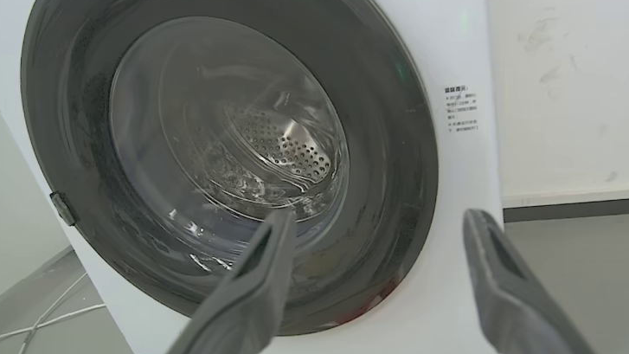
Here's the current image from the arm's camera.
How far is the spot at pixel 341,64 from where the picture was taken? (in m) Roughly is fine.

0.41

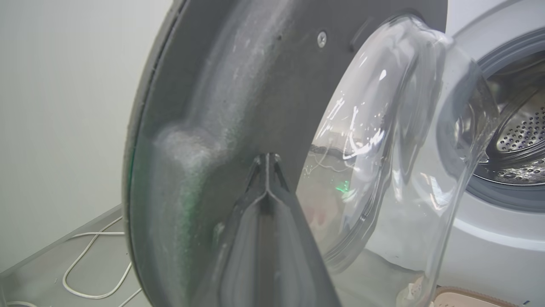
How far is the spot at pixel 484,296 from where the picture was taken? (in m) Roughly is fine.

0.41

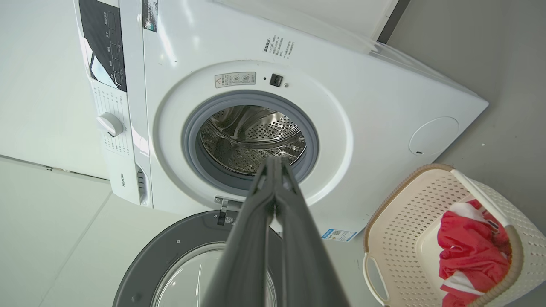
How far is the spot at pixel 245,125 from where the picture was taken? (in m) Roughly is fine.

0.93

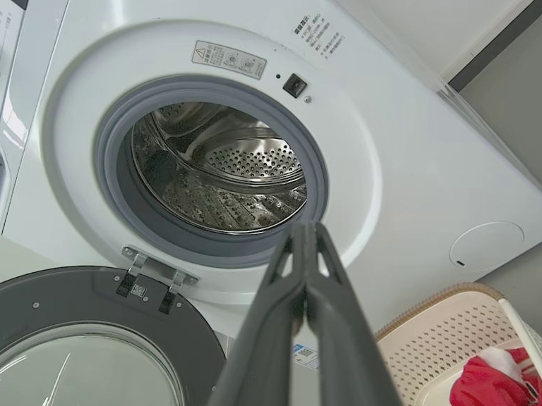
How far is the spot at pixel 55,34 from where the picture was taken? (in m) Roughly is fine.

0.41

